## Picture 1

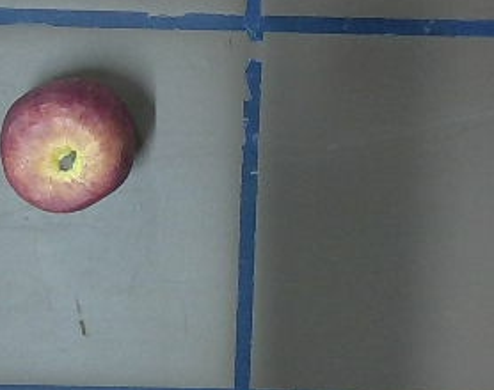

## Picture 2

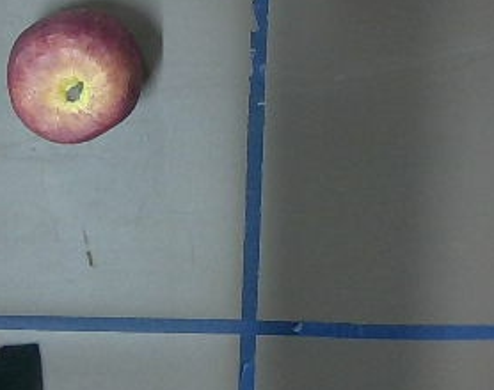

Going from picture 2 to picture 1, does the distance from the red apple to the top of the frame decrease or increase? increase
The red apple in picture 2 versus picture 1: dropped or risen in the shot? risen
